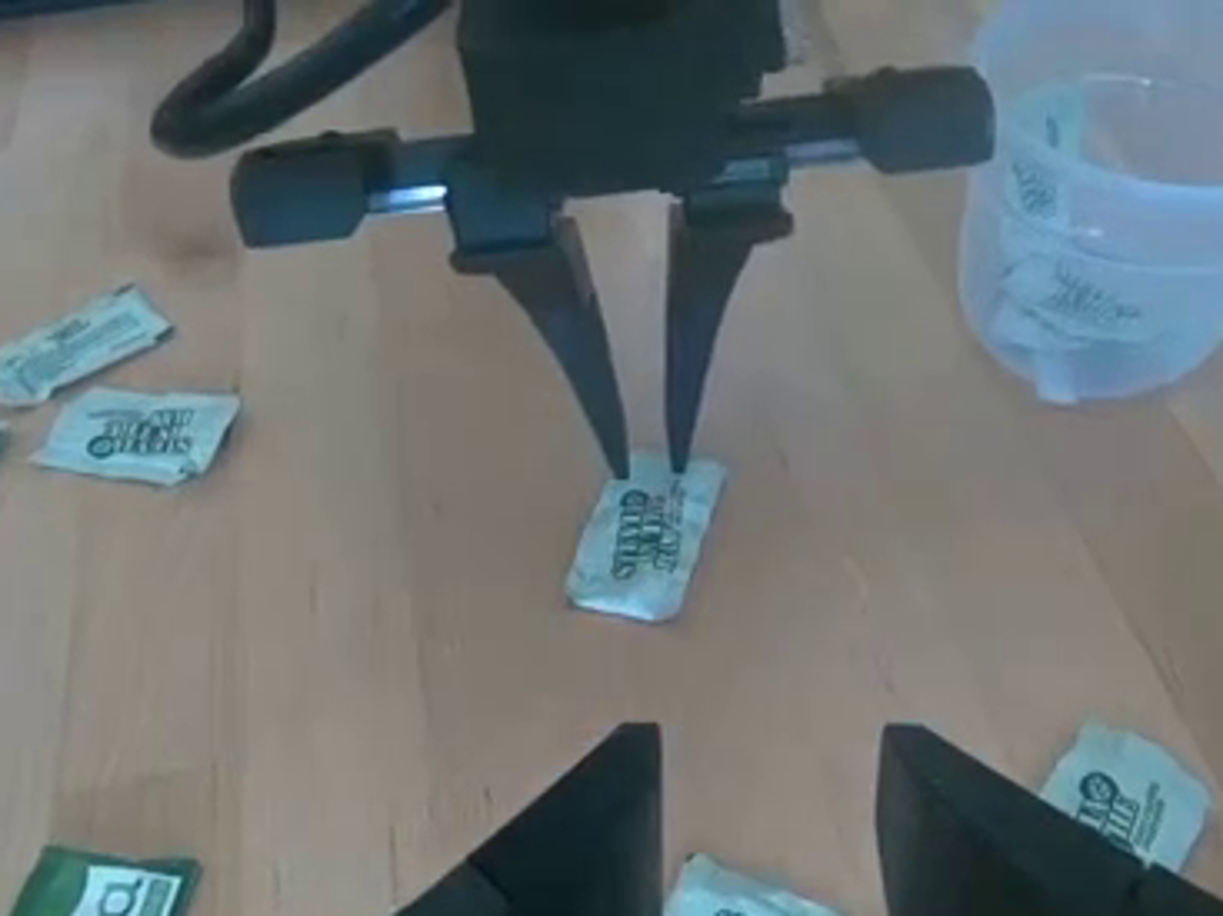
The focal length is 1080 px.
| the packet at (x=648, y=531) width (inches) | 1.3 |
